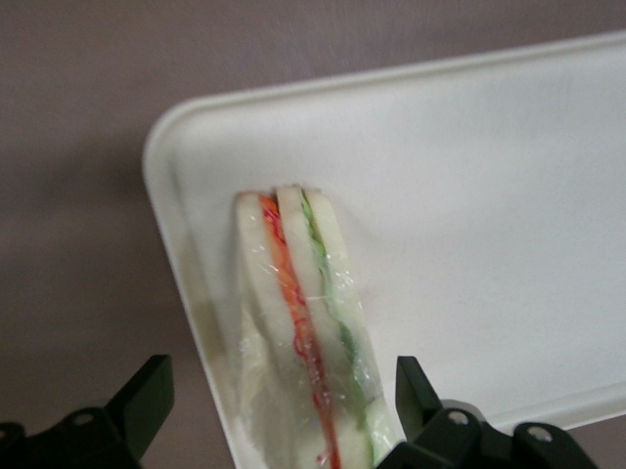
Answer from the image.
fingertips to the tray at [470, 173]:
Right: 0.102 m, then up: 0.080 m, then forward: 0.067 m.
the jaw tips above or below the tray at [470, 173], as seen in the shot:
Below.
